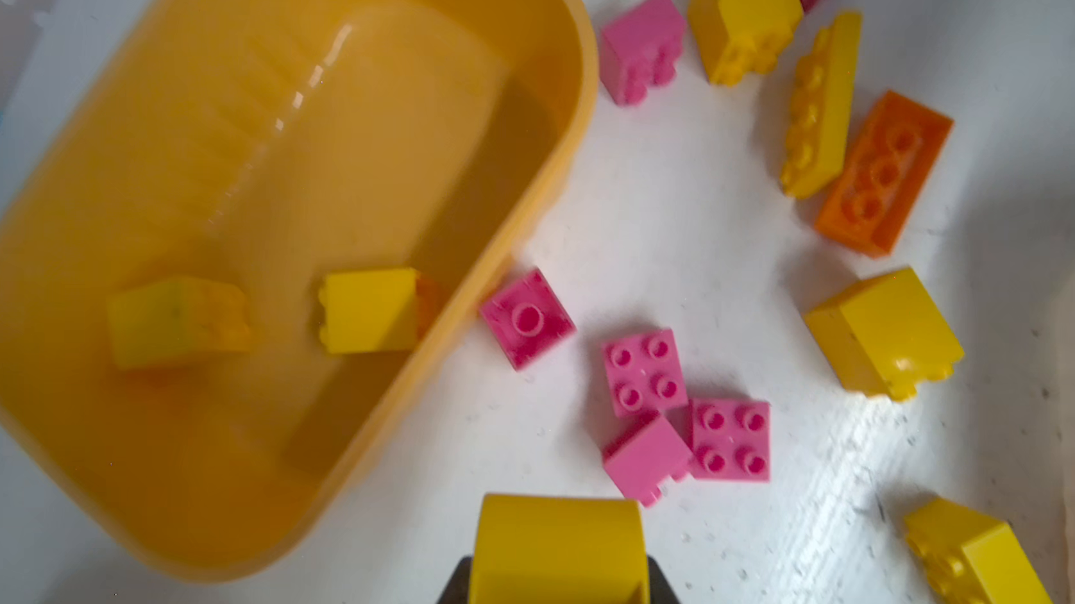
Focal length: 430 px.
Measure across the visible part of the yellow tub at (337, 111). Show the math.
Actual span ≈ 16.5 cm
Edges: (95, 86), (457, 337)
Span in the image = sqrt((457 - 95)^2 + (337 - 86)^2) = 441 px
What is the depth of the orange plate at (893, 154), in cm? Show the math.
Actual span ≈ 6.6 cm
Edges: (848, 246), (919, 104)
Span in the image = sqrt((919 - 848)^2 + (246 - 104)^2) = 159 px
Depth = focal length * actual span / span in the image = 430 * 6.6 / 159 = 17.8 cm
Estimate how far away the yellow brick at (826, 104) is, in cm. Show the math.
Actual span ≈ 2.7 cm
Edges: (791, 100), (851, 108)
Span in the image = sqrt((851 - 791)^2 + (108 - 100)^2) = 61 px
Depth = focal length * actual span / span in the image = 430 * 2.7 / 61 = 19.0 cm
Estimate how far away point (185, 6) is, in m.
0.17
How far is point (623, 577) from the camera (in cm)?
7.7
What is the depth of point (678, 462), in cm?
17.3
